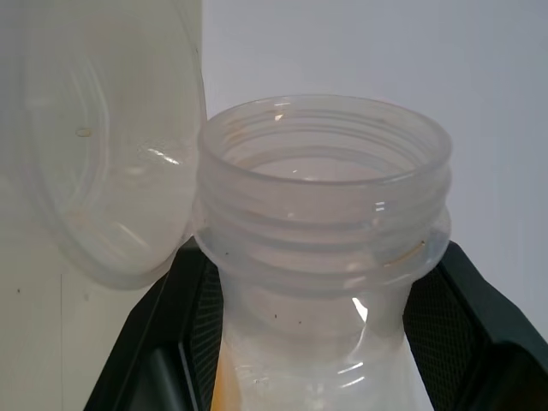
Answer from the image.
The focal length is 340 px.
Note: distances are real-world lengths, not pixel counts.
The straight-line distance between pixel (137, 312) and pixel (435, 319) is 6 centimeters.
Pixel (137, 312) appears at a camera distance of 6 centimeters.
A string stretched from pixel (260, 319) to pixel (496, 306) would measure 5 centimeters.
Pixel (239, 316) is at a depth of 8 centimeters.
Measured from the camera, pixel (496, 306) is 6 centimeters away.
The scene depth at pixel (260, 319) is 8 centimeters.
